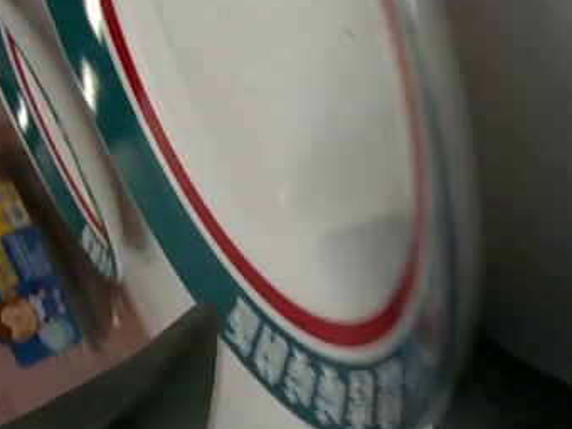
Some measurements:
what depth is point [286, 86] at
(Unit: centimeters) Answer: 14.7 centimeters or so.
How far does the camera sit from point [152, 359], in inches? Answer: 4.2 inches, roughly.
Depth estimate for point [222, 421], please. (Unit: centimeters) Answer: It's about 42.4 centimeters away.
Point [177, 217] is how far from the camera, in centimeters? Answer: Roughly 24.2 centimeters.
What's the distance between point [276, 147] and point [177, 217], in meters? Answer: Looks like 0.086 meters.
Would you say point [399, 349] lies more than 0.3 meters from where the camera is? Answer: no
